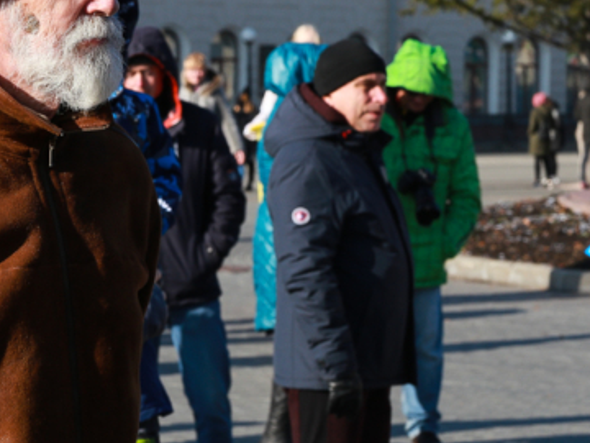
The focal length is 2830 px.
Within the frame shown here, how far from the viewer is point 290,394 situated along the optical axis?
906 cm

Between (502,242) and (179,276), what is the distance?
55.6ft

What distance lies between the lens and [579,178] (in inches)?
2106

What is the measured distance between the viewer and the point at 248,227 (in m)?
33.8

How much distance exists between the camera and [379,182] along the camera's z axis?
30.5ft

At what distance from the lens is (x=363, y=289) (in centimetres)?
906

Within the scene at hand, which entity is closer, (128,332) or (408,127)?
(128,332)

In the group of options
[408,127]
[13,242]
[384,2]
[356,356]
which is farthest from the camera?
[384,2]

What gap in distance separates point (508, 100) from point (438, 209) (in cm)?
6562

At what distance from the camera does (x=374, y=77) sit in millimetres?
9362

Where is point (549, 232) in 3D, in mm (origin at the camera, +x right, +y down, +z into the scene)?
(2596, 108, 28937)

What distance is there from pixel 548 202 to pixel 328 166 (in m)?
24.6

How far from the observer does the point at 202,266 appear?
11.5 m

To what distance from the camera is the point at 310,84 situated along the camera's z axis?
9621mm

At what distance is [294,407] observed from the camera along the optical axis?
9.05 metres

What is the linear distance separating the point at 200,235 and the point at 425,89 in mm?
2460

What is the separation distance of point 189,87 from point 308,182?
2154 centimetres

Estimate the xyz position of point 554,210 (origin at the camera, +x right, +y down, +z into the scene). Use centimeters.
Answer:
(293, -12, 3203)

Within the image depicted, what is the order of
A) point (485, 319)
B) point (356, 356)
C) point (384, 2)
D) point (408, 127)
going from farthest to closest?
point (384, 2) > point (485, 319) > point (408, 127) > point (356, 356)

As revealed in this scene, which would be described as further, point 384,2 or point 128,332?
point 384,2

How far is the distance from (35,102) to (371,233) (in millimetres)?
4706

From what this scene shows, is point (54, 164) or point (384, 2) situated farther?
point (384, 2)

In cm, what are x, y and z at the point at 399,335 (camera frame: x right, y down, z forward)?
(33, 37, 914)
